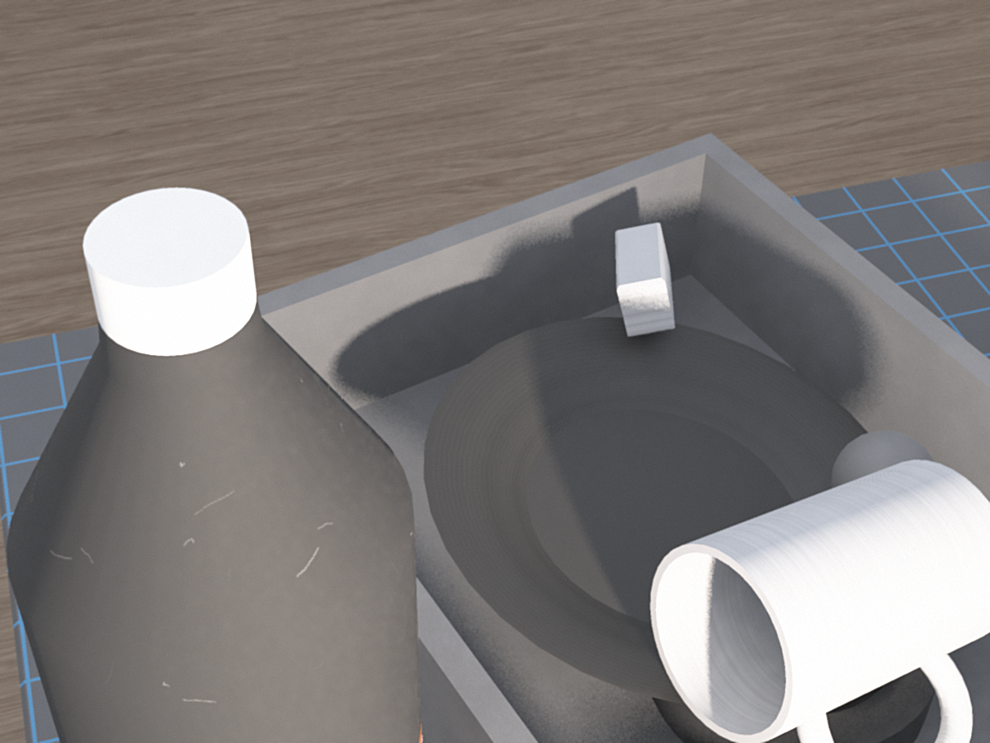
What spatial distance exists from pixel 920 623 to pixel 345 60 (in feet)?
7.10

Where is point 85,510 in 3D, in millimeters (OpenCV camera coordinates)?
(-80, 27, 308)

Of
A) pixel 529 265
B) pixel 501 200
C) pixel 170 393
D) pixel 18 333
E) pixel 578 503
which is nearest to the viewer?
pixel 170 393

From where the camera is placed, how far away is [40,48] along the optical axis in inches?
100.96

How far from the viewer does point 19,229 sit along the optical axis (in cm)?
221.5

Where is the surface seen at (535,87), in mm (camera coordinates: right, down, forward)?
(64, -453, 2499)

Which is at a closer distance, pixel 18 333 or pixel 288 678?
pixel 288 678

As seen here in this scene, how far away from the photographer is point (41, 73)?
8.230ft

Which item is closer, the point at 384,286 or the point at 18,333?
the point at 384,286

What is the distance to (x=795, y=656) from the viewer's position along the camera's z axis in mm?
470

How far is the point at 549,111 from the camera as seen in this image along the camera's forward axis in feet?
8.03

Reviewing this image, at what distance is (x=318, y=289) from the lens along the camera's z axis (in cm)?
64.5

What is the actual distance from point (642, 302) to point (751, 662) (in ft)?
0.55

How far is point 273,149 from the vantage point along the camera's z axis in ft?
7.75

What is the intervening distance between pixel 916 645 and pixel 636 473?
14.5 cm

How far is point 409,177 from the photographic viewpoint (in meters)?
2.32

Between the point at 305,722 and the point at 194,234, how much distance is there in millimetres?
108
